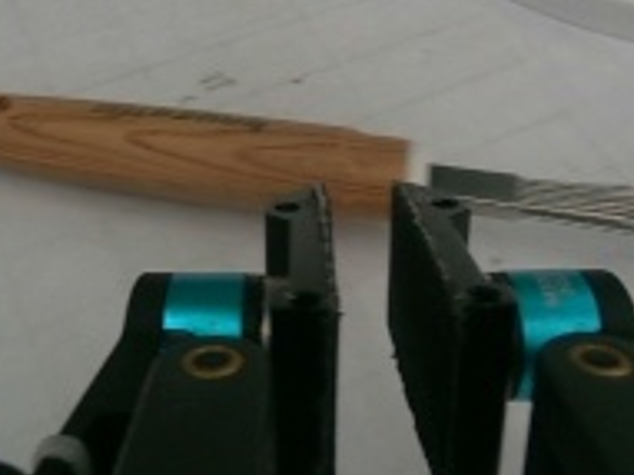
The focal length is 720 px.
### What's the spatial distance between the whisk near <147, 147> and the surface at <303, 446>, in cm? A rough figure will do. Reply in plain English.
Approximately 9 cm.

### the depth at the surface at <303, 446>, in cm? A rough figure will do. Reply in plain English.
8 cm or so.

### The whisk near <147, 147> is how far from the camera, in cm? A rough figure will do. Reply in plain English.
16 cm from the camera.

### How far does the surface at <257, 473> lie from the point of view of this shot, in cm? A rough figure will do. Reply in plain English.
6 cm, roughly.

